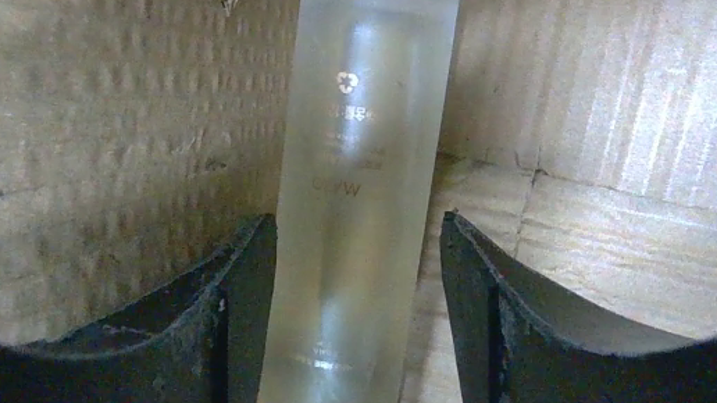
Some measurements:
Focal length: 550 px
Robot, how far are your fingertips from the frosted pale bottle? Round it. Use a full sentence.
Right now, the frosted pale bottle is 5 centimetres from the gripper tips.
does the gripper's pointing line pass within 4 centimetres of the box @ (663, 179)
no
